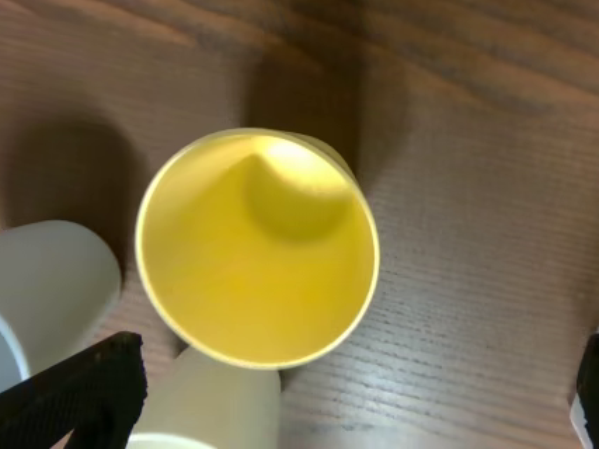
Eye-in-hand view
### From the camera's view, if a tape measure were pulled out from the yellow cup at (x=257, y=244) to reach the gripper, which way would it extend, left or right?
right

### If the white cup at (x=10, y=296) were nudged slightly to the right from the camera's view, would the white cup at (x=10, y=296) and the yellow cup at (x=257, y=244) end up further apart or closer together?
closer together

